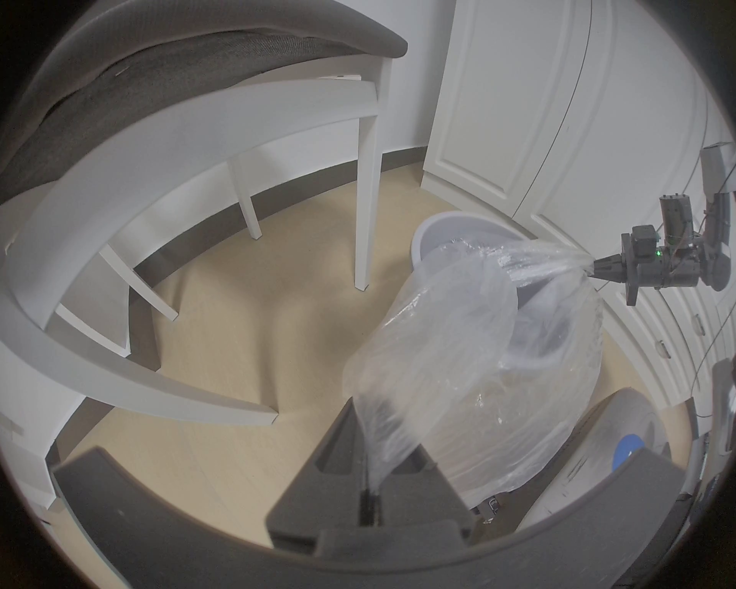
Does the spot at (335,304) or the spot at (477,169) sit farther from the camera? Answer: The spot at (477,169).
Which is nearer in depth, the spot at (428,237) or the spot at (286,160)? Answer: The spot at (428,237).
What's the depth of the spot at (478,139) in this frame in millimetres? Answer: 488mm.
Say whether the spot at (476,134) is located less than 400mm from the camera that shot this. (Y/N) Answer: N.
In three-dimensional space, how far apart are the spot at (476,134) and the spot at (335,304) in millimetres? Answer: 689mm.
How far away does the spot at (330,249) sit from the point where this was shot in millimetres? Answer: 533mm.
